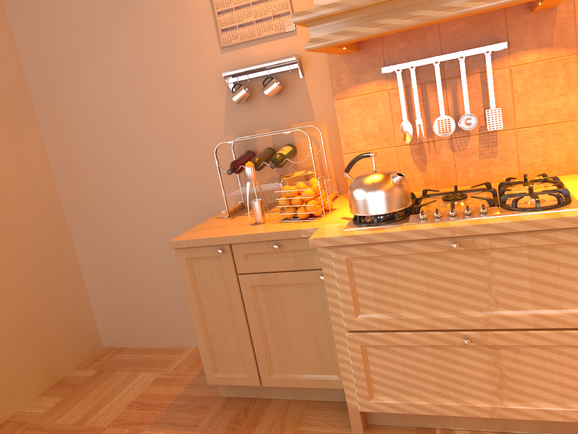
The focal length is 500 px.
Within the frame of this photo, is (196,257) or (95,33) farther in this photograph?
(95,33)

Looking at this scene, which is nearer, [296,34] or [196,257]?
[196,257]

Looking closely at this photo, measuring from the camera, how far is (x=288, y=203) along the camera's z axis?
86.9 inches

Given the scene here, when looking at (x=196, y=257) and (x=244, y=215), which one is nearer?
(x=196, y=257)

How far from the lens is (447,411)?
74.8 inches

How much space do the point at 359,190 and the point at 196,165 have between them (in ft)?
4.17

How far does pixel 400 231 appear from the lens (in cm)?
176

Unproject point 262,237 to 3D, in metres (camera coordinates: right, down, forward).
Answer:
(-0.11, 0.08, 2.12)

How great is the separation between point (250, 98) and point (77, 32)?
3.73ft

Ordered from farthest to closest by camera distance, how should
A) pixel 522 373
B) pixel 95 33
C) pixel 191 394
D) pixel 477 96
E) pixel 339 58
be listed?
pixel 95 33
pixel 191 394
pixel 339 58
pixel 477 96
pixel 522 373

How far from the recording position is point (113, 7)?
2757 millimetres

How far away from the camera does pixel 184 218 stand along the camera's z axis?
9.74ft

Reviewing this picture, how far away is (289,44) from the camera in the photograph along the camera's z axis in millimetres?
2486

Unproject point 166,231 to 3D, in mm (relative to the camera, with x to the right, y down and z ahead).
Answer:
(-745, 87, 3038)

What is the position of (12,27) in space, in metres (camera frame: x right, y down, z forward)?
(-1.67, -1.14, 3.02)

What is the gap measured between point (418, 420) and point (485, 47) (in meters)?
1.54

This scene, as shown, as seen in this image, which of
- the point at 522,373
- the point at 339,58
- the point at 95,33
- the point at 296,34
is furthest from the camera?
the point at 95,33

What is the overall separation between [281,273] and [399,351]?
0.58 m

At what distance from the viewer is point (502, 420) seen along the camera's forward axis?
193 cm

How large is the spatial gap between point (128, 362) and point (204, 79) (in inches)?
71.2

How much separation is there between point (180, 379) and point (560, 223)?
6.99 feet

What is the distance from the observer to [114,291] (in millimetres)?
3309

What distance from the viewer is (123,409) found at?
2627mm
